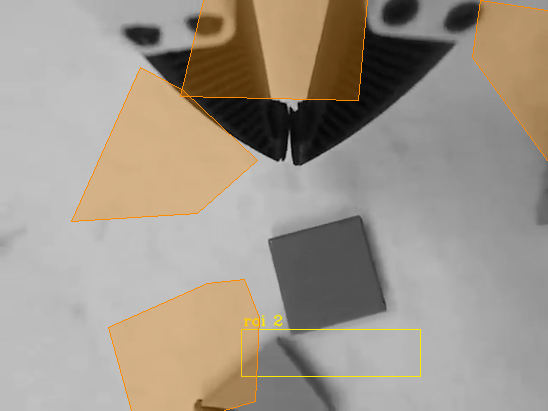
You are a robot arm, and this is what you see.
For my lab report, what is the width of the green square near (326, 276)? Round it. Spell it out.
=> Four centimetres.
